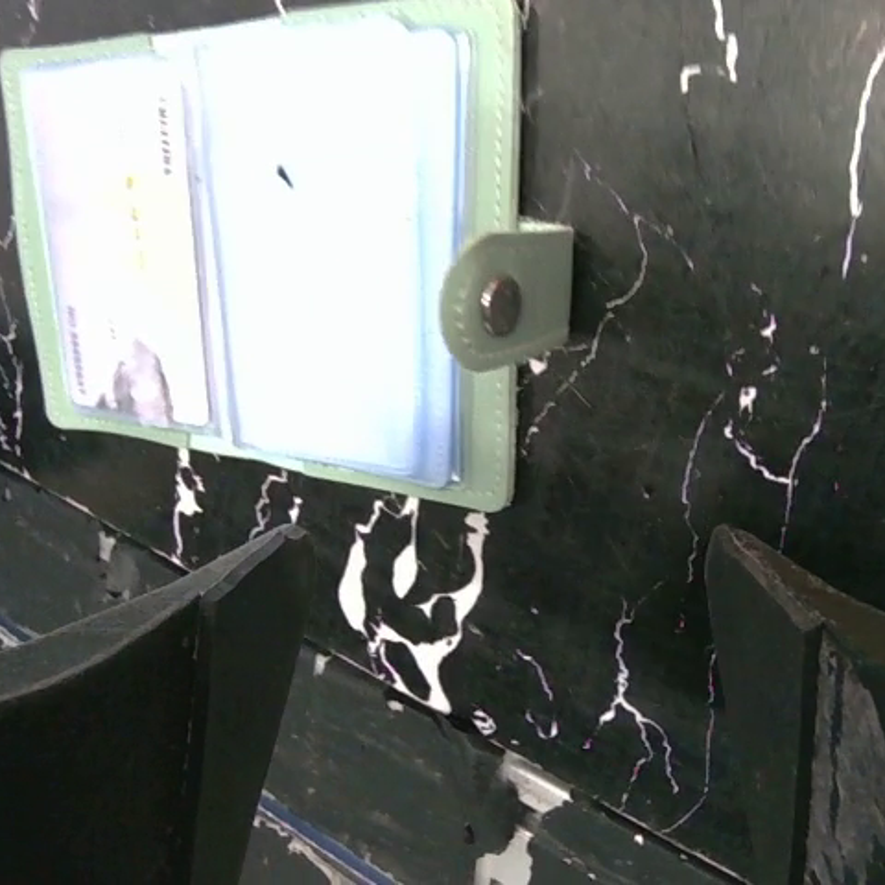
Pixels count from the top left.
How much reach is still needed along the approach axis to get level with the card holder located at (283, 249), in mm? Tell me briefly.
70 mm from the fingertips.
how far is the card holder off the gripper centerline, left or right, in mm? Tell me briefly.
From here, 51 mm to the left.
